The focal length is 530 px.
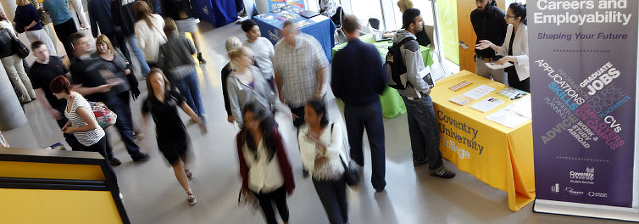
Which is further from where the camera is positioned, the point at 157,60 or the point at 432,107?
the point at 157,60

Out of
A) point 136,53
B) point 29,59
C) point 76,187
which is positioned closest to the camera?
point 76,187

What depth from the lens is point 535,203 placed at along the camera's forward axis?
4.25m

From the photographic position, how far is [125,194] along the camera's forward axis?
5.41m

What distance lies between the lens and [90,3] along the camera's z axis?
8.53 m

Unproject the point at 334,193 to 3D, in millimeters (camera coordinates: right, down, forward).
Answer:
(107, 591, 3795)

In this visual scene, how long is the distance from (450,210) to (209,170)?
8.58 feet

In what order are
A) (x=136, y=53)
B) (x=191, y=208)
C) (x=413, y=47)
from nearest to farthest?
(x=413, y=47)
(x=191, y=208)
(x=136, y=53)

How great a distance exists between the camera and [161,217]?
16.3 ft

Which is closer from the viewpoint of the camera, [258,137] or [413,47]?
[258,137]

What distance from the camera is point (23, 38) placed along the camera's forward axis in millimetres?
13617

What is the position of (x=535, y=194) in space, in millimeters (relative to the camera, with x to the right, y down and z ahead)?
(1795, 688, 4371)

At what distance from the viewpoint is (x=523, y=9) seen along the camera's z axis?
4559mm

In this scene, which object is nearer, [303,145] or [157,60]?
[303,145]

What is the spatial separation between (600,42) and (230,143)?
4076 millimetres

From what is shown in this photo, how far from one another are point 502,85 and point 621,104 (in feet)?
4.23

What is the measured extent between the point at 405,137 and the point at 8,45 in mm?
5226

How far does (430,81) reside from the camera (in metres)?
4.56

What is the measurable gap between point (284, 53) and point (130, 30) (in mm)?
4358

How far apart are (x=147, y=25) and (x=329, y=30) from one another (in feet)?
9.61

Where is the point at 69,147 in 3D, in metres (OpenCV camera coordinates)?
(-3.19, 0.45, 6.71)

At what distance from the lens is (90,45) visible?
5473 mm

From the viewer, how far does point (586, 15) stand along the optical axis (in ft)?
11.2
